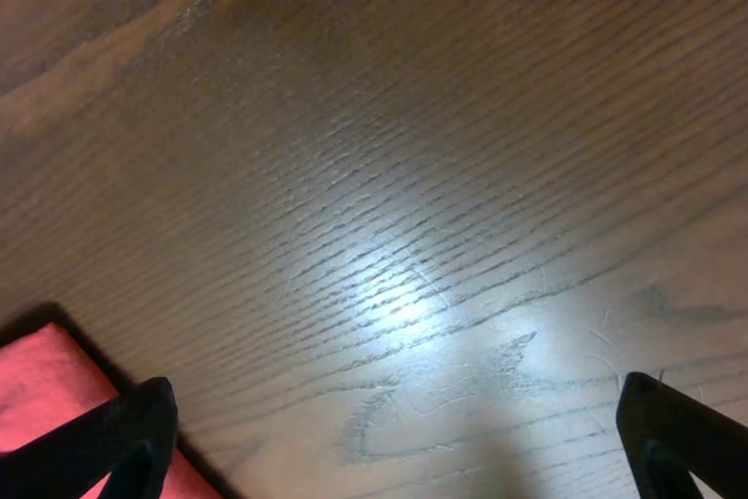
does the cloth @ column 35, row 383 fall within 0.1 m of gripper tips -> no
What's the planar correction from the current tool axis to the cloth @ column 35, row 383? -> left 0.181 m, down 0.084 m
